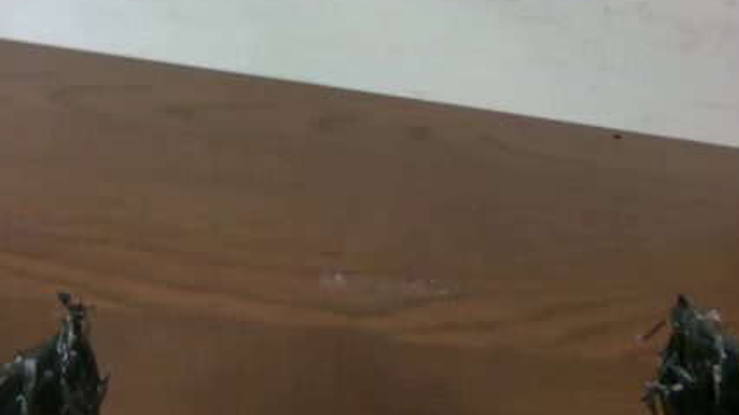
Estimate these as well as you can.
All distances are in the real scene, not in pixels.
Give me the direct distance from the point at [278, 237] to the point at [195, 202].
Somewhere around 6.9 centimetres.

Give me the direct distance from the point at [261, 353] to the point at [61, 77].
Somewhere around 37.9 centimetres.

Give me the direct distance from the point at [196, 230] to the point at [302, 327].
Somewhere around 10.8 centimetres.

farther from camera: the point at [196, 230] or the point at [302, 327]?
It would be the point at [196, 230].

